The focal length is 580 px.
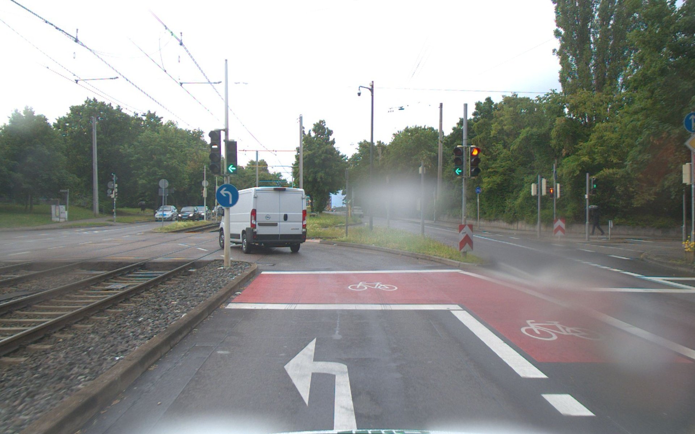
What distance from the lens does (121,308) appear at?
33.6 feet

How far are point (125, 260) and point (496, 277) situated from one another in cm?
1103

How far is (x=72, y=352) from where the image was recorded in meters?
6.45

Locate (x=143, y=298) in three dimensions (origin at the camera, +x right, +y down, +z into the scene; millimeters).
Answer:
(-4040, 1574, 11280)

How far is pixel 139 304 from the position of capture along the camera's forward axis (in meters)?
10.2

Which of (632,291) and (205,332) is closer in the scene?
(205,332)

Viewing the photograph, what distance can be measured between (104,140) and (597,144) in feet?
179

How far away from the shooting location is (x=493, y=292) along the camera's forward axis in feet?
36.5

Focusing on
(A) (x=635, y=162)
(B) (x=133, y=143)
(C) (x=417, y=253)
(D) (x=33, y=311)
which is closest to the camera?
(D) (x=33, y=311)

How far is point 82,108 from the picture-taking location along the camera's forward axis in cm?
7066

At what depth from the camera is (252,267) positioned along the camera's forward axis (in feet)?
48.2

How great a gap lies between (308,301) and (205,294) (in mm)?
1725

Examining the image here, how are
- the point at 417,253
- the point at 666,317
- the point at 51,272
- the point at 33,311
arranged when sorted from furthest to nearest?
the point at 417,253 → the point at 51,272 → the point at 33,311 → the point at 666,317

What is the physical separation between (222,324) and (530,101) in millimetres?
37640

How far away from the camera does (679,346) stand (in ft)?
22.2

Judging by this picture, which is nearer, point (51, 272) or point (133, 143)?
point (51, 272)

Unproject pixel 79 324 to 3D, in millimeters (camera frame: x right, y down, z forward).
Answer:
(-4070, 1575, 8706)

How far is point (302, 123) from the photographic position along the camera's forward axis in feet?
210

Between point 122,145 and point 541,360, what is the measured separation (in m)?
71.0

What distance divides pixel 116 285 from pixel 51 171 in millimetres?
47385

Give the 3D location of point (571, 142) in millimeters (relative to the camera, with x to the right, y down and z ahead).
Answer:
(14106, -4366, 37825)

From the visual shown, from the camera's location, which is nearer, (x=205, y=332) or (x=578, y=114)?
(x=205, y=332)

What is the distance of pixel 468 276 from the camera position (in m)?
13.6
